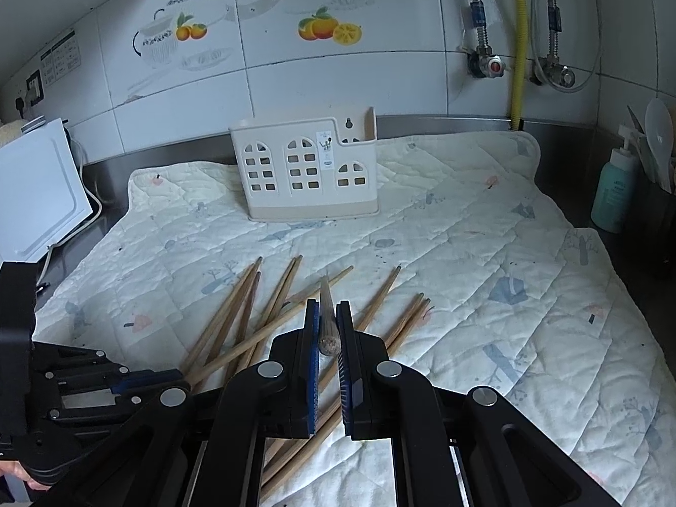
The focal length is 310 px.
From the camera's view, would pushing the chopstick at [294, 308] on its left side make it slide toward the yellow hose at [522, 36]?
yes
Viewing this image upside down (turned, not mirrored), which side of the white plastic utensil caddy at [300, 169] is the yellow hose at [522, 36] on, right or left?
left
